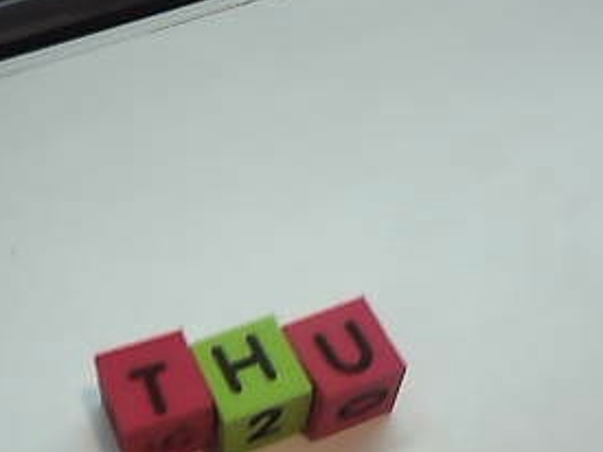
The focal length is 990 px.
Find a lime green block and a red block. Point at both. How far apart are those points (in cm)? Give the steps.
Lime green block: at (255, 376), depth ~ 51.9 cm
Red block: at (351, 360), depth ~ 52.4 cm
Offset in the image plane ~ 5.2 cm
Depth offset = 52.4 - 51.9 = 0.5 cm
Total distance = sqrt(offset in the image plane**2 + depth offset**2) = sqrt(5.2**2 + 0.5**2) = 5.2 cm
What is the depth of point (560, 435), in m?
0.559
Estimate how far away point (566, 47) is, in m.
0.720
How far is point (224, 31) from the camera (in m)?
0.724
